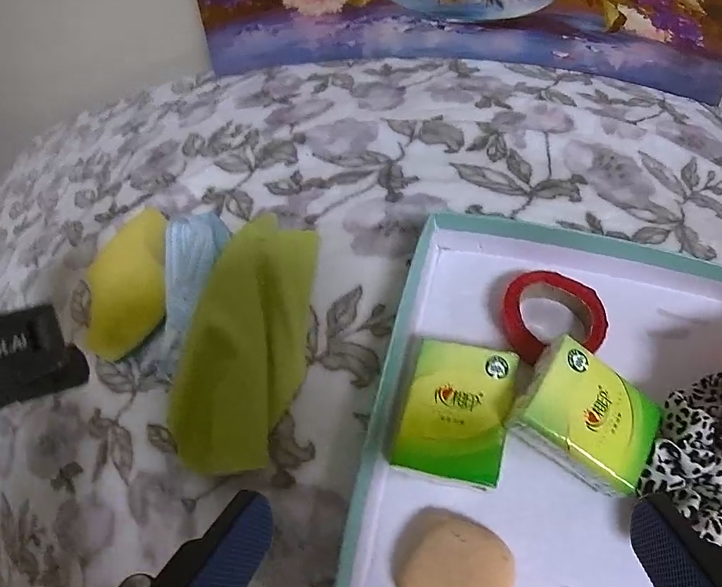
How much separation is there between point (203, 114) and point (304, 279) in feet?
0.998

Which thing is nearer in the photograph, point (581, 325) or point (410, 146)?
point (581, 325)

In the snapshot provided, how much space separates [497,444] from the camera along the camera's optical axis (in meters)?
0.170

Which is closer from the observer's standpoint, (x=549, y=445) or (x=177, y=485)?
(x=549, y=445)

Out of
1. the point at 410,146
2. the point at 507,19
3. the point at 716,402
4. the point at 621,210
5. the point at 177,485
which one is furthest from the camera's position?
the point at 507,19

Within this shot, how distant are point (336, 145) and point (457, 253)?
5.75 inches

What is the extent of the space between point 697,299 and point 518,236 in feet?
0.404

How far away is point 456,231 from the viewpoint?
0.247 metres

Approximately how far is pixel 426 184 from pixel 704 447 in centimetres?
24.0

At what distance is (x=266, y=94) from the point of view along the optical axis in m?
0.432

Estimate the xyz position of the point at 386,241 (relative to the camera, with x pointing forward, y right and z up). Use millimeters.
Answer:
(277, 16, 33)

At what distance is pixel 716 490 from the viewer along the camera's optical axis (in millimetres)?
131

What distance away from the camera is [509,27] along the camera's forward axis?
366 mm

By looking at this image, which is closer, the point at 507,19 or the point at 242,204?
the point at 242,204

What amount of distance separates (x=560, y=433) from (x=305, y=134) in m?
0.296

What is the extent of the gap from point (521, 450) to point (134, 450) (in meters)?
0.227

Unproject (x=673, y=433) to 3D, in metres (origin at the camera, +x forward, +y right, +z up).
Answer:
(0.149, 0.138, -0.059)

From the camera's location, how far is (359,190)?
309 millimetres

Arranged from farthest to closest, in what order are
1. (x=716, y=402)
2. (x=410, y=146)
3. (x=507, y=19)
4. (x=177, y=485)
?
(x=507, y=19) → (x=410, y=146) → (x=177, y=485) → (x=716, y=402)

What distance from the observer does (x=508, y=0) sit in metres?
0.345

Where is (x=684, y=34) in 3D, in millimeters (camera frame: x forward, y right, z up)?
(291, 298, 287)

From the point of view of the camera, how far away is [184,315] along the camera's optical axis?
22.4 cm

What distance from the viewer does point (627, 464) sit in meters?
0.145
